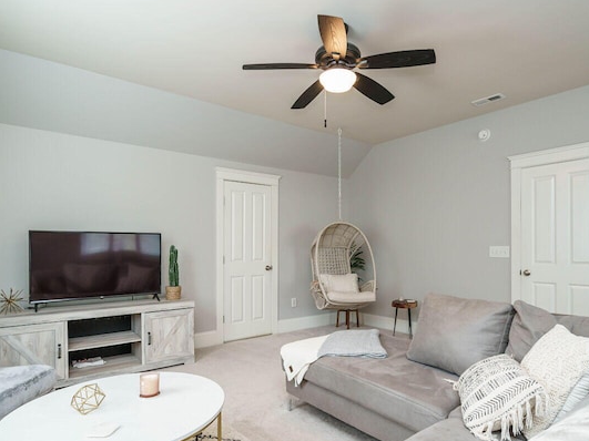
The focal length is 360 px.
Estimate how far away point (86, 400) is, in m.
1.73
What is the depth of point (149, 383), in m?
1.84
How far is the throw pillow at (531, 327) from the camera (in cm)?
188.4
